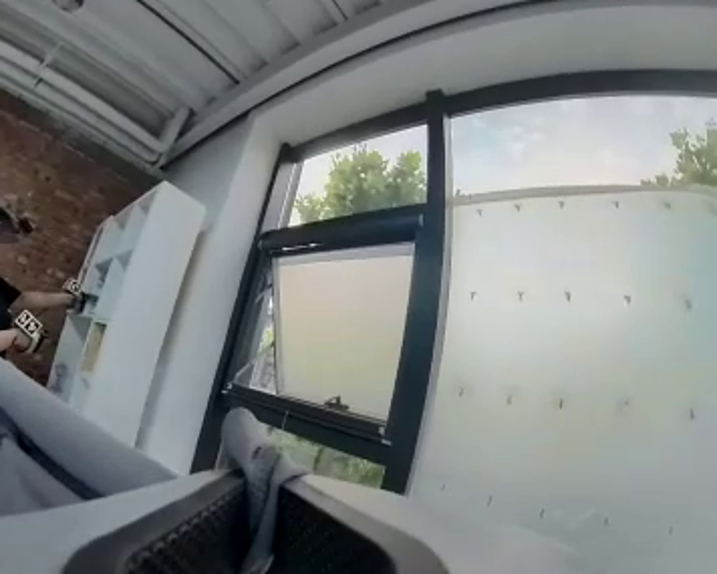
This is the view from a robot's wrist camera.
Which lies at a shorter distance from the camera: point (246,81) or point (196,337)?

point (196,337)

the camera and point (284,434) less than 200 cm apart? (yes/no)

yes

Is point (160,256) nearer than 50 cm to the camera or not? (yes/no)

no

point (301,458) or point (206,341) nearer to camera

point (301,458)

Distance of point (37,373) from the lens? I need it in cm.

115.9 cm

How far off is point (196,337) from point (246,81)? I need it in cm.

155.0 cm

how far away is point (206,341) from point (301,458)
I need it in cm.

68.1 cm

